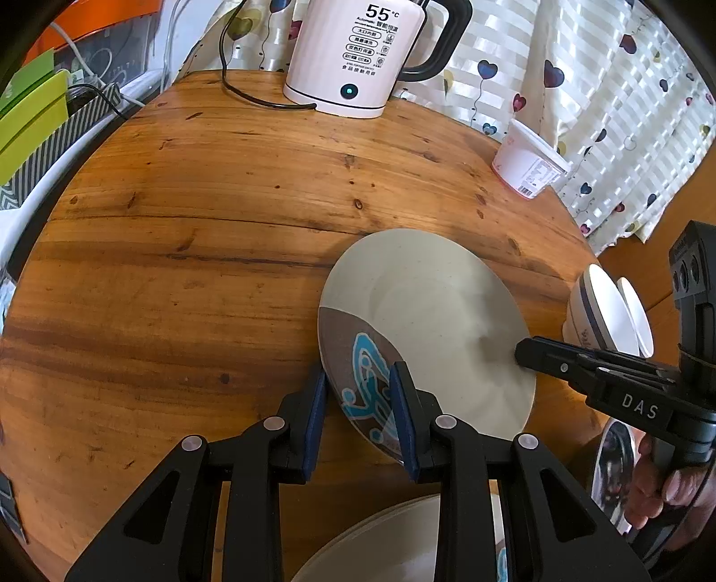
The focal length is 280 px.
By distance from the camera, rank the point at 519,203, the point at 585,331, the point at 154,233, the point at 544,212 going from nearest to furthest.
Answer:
the point at 154,233, the point at 585,331, the point at 519,203, the point at 544,212

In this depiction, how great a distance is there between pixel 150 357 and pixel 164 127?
243mm

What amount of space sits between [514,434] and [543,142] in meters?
0.429

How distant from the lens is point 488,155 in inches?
15.42

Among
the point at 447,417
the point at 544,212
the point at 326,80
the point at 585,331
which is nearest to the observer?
the point at 447,417

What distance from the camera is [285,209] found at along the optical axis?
7.04 inches

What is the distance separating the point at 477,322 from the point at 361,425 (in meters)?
0.112

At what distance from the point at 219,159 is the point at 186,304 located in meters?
0.134

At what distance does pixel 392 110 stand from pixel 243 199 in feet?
1.044

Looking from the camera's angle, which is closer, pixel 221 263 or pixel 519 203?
pixel 221 263

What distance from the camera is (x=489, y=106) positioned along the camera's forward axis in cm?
44.7

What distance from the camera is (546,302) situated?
0.231m

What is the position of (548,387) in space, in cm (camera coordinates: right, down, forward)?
(15.9, 7.2, 17.9)

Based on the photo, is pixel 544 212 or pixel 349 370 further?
pixel 544 212

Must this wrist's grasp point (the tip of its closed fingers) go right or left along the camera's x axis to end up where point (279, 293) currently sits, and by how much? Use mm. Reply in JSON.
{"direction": "left", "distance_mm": 42}

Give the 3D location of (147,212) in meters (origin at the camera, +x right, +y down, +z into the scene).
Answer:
(-0.144, -0.060, 0.143)

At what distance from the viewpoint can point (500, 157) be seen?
333 millimetres

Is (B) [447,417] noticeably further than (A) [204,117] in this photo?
No

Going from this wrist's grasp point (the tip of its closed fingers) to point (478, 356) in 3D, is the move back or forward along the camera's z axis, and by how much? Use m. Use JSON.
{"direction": "forward", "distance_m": 0.031}

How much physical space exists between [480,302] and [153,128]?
35.1 cm

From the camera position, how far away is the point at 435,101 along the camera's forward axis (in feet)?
1.368

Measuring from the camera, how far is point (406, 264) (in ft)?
0.561

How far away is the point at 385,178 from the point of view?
0.234 metres

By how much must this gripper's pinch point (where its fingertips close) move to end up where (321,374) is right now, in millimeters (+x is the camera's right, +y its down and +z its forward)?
(-14, -4, -20)

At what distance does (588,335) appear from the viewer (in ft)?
0.530

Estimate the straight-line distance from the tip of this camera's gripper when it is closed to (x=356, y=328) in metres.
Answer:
0.021

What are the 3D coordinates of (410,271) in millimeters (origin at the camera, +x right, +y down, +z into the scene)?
(34, -18, 171)
